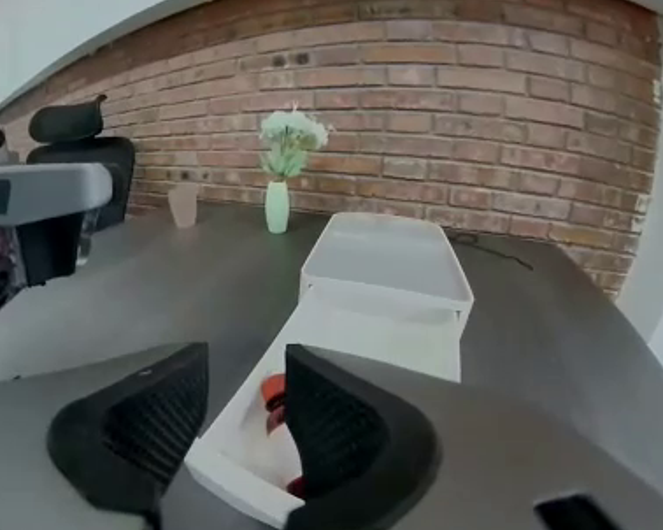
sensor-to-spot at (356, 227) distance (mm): 481
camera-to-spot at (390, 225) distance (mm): 493
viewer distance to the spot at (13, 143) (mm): 1034
